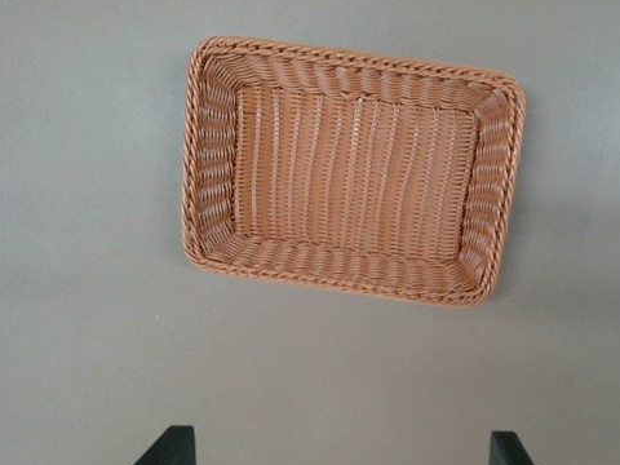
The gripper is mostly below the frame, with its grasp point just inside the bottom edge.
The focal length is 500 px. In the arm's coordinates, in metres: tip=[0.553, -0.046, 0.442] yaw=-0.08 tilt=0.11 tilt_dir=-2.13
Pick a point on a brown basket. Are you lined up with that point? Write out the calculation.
Brown basket: at (346, 169)
Where the gripper would land: (383, 256)
Error right in the picture ~ -0.040 m
Error up in the picture ~ 0.099 m
Picture right, in the arm's axes = (cos(yaw), sin(yaw)) = (cos(-0.08), sin(-0.08)) = (0.997, -0.080)
Picture up, in the arm's axes = (-sin(yaw), cos(yaw)) = (0.080, 0.997)
Move = error right * picture right + error up * picture up = -0.040 * (0.997, -0.080) + 0.099 * (0.080, 0.997) = (-0.032, 0.102) m
Goal = tip + move = (0.553, -0.046) + (-0.032, 0.102) = (0.521, 0.056) m
Length of the move = sqrt((-0.032)**2 + 0.102**2) = 0.107 m
Lined up (within 0.02 m)? 0.107 >= 0.02, so no
